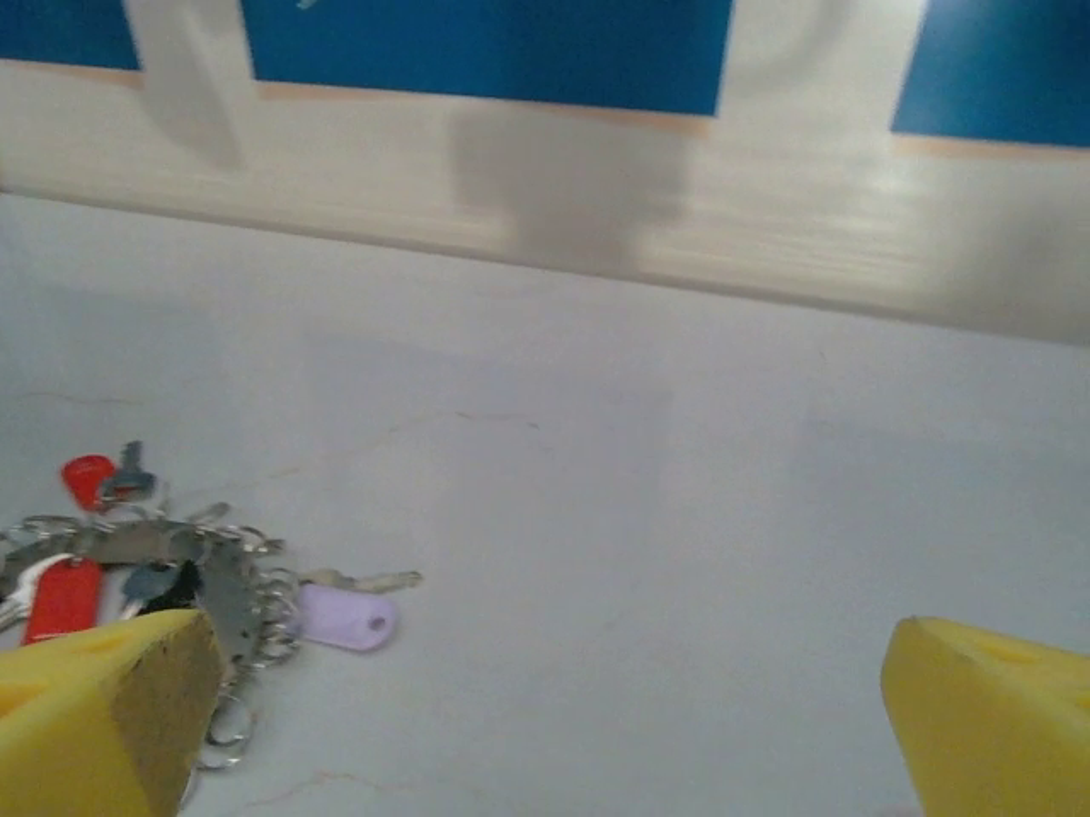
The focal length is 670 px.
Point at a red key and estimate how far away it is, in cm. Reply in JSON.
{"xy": [80, 475], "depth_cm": 32.4}
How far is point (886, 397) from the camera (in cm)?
41.5
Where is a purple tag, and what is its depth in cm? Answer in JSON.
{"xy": [346, 620], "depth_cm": 26.4}
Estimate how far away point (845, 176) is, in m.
0.503
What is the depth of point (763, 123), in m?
0.501
